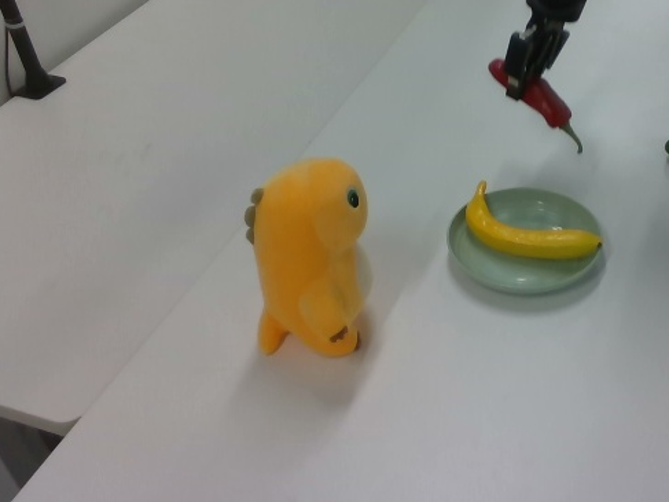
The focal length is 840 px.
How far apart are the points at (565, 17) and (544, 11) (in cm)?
2.7
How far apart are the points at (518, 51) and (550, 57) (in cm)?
7.1
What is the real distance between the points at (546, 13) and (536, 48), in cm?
5.2
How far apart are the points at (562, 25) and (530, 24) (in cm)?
6.7
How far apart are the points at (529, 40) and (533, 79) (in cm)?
10.5
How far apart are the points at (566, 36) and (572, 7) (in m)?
0.096
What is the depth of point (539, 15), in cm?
107.4
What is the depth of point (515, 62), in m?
1.118
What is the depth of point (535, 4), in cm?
107.5
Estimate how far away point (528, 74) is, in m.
1.114
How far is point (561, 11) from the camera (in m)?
1.065
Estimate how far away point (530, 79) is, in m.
1.159
